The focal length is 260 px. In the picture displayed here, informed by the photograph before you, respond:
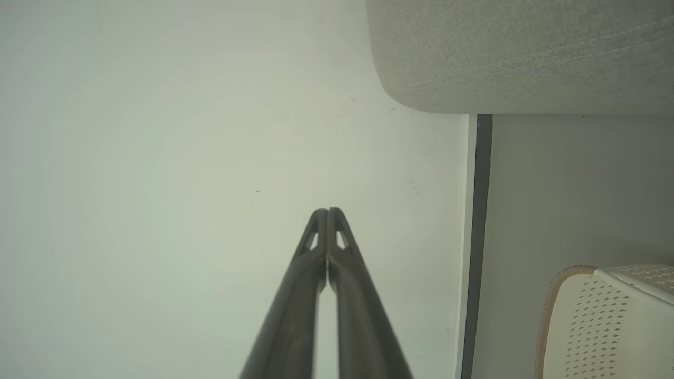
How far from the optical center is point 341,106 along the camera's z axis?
0.556 metres

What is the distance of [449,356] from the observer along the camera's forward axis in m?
0.792

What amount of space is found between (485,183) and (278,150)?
512 millimetres

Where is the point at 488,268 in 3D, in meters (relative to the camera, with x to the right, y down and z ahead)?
(0.403, 0.214, 0.679)

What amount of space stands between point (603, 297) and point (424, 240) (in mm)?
354

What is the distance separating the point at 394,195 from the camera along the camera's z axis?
628mm

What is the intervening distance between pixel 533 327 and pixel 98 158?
1006 mm

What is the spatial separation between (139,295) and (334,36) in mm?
746

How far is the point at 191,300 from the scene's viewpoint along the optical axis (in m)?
0.628

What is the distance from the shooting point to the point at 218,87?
0.514m

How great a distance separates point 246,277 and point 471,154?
2.047 ft

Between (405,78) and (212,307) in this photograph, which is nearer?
(405,78)

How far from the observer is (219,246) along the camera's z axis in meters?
0.603

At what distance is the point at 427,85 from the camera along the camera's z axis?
0.291 m

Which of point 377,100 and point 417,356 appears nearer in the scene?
point 377,100

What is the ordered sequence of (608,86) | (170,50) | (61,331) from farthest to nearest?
(61,331), (170,50), (608,86)

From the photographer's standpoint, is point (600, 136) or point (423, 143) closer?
point (600, 136)

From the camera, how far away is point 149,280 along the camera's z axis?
0.601m

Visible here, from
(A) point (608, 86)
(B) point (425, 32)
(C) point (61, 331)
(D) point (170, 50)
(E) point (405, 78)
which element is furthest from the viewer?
(C) point (61, 331)

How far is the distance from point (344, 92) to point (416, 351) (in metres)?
0.767

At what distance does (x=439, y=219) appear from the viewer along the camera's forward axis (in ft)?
2.171

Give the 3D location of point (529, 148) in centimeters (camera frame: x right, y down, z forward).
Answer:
(37.9, -7.7, 50.0)

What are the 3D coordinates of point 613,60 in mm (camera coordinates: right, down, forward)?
(142, -66, 125)
